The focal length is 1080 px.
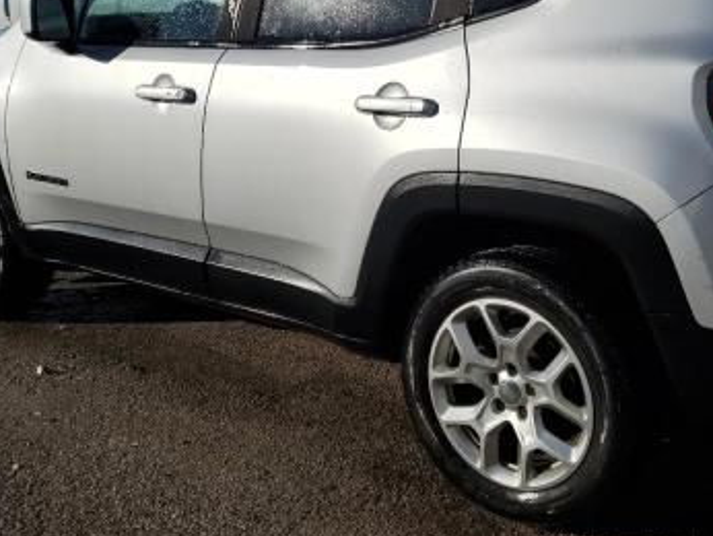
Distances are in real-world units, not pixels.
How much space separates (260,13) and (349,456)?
1474 mm

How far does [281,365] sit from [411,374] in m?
1.20

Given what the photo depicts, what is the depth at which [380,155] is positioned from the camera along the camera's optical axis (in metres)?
3.09

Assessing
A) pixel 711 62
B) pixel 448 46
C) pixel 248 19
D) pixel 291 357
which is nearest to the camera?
pixel 711 62

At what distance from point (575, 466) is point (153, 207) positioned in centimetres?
182

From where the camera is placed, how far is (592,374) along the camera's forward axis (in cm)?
278

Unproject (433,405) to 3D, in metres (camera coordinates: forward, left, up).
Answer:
(3.16, -0.23, -0.40)

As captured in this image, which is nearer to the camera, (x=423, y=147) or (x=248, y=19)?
(x=423, y=147)

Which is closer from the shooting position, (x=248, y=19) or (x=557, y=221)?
(x=557, y=221)

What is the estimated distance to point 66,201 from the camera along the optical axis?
14.0 ft

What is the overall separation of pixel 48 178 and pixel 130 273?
0.56 metres

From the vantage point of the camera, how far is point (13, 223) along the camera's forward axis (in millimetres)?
4567

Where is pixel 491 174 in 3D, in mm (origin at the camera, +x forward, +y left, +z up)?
(2855, -362, 251)

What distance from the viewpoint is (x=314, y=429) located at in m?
3.72

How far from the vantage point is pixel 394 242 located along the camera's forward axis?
3.12m

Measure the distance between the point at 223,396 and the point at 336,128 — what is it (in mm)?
1270

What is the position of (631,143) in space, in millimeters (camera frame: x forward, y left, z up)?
(2600, -679, 306)

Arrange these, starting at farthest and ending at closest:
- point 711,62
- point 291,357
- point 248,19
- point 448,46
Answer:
point 291,357 → point 248,19 → point 448,46 → point 711,62

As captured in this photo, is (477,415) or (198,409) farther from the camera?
(198,409)

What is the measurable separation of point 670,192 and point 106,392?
7.77 feet

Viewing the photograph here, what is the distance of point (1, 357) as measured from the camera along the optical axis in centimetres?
448

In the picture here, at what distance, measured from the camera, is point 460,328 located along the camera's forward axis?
306cm

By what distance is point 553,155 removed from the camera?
8.95 ft
